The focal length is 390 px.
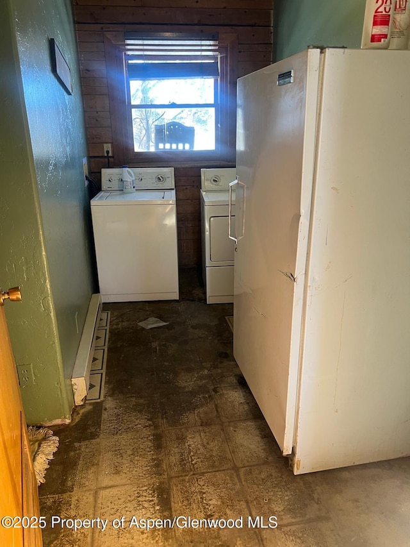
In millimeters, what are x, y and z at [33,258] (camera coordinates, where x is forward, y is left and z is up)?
(1609, 706, 63)

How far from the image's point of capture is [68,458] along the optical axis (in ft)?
5.48

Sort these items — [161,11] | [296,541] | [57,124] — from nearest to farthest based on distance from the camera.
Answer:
[296,541], [57,124], [161,11]

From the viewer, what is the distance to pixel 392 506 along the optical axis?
1.42 meters

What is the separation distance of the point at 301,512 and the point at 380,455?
43cm

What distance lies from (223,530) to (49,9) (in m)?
2.59

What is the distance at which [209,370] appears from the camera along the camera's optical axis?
2281mm

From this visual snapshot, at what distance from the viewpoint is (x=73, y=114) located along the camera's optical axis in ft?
9.01

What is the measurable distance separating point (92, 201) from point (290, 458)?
221 cm

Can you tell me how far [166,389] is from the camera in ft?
6.97

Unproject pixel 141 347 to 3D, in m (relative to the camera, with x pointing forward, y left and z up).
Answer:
(2.55, 0.41, -0.48)

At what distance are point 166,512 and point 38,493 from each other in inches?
20.0

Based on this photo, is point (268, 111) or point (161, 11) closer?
point (268, 111)

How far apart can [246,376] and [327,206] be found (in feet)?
3.70

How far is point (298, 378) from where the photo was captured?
4.76 feet

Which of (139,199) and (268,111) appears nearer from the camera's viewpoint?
(268,111)

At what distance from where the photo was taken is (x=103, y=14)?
3199mm

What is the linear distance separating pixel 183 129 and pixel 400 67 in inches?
105

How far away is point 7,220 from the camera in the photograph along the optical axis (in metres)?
1.54

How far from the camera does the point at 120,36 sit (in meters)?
3.25

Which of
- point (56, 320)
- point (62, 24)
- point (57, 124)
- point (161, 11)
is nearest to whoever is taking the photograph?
point (56, 320)

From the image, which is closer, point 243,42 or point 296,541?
point 296,541

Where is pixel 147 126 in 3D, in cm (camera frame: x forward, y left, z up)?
(358, 53, 134)
